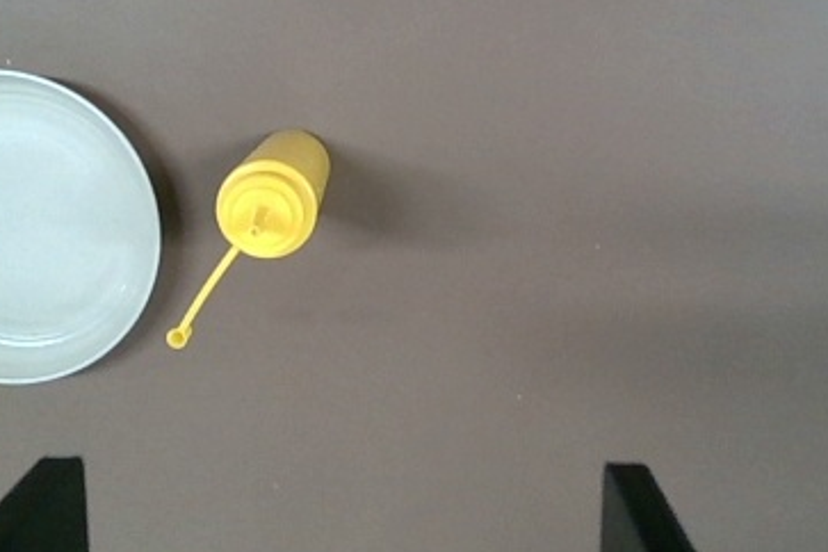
Would you say the yellow plastic bottle is less than 60cm from the gripper's fingertips? Answer yes or no.
Answer: Yes.
